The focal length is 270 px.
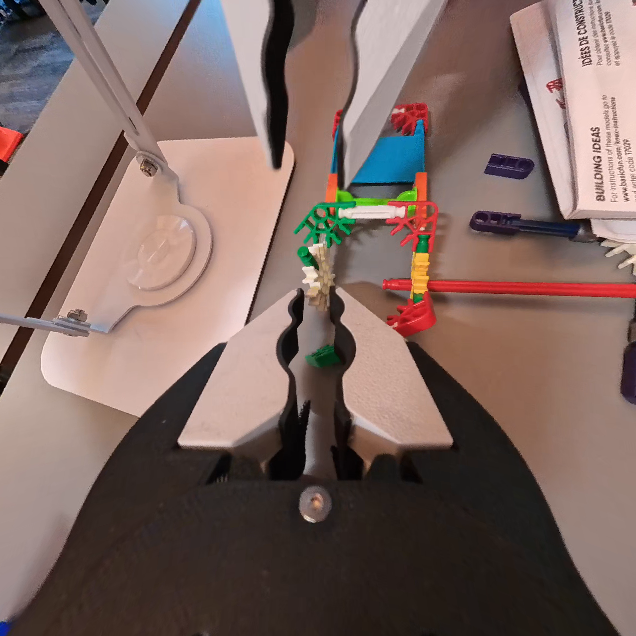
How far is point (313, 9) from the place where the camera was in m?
0.120

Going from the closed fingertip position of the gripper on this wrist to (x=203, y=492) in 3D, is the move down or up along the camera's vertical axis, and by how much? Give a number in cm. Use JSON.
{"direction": "down", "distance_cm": 4.9}

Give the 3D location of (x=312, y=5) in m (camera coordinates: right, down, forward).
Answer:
(-0.003, -0.140, 0.119)

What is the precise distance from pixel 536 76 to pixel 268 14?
17.6 cm

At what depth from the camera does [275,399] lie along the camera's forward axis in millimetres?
74

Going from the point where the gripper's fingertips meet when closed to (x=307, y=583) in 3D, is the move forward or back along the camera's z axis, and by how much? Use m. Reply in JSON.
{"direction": "back", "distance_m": 0.111}

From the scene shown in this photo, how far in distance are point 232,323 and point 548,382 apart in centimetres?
17.6

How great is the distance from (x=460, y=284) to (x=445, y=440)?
0.098 meters

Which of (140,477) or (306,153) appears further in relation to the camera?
(306,153)

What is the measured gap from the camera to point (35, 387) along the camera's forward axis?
20.6 cm

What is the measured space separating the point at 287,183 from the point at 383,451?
0.193m

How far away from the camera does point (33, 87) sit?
2.312m

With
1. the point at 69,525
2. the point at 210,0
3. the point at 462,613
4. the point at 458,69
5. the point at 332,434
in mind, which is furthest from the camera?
the point at 210,0

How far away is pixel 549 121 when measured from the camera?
0.147 m

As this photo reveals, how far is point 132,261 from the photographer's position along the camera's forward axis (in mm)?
203

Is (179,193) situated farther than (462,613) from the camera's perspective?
Yes

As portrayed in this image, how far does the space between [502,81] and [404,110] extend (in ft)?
0.220

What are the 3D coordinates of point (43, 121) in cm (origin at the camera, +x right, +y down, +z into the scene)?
(-33.0, -23.6, 32.0)

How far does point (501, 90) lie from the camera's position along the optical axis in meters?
0.178

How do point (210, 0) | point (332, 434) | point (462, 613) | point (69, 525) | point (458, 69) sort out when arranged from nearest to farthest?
1. point (462, 613)
2. point (332, 434)
3. point (69, 525)
4. point (458, 69)
5. point (210, 0)

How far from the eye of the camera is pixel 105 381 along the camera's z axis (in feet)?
0.615

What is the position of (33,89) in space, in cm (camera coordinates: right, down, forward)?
(-244.8, -196.8, 230.0)

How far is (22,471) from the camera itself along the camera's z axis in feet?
0.616

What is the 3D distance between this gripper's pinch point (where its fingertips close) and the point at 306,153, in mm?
124

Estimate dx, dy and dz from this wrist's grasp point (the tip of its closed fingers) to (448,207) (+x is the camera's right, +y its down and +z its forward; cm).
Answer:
(8.1, -5.3, 1.3)

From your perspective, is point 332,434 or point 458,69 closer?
point 332,434

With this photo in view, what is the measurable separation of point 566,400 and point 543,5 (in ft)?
0.834
